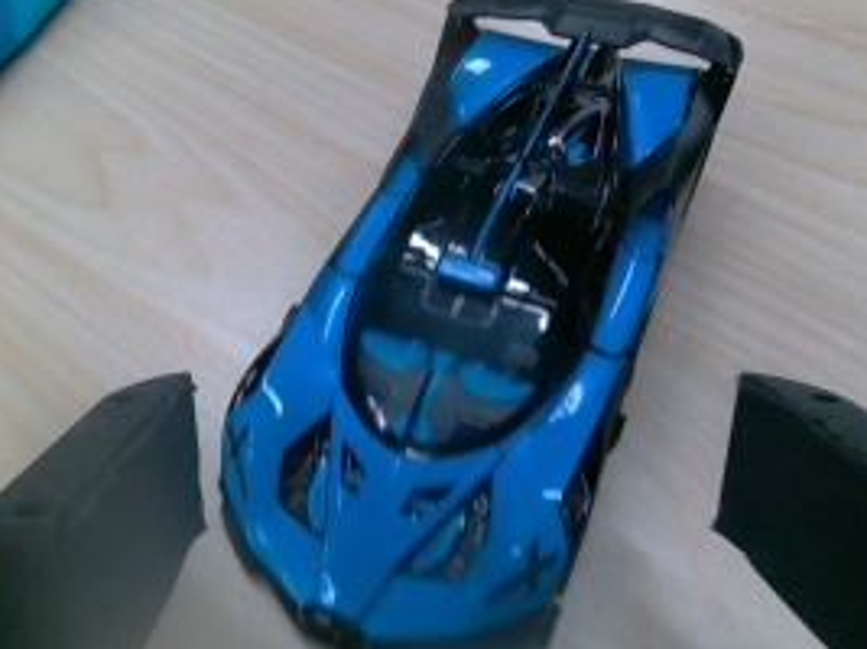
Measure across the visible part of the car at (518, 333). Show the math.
True span ≈ 6.1 cm
Opposite edges: (324, 266), (631, 372)
Span in the image = √((631 - 324)² + (372 - 266)²) = 325 px
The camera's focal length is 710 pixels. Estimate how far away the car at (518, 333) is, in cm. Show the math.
Depth = focal length · true span / span in the image = 710 · 6.1 / 325 = 13.3 cm
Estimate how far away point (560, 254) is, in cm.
13.5
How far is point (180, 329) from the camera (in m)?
0.168
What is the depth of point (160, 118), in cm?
20.8
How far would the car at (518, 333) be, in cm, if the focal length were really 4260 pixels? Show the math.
Depth = focal length · true span / span in the image = 4260 · 6.1 / 325 = 80.0 cm
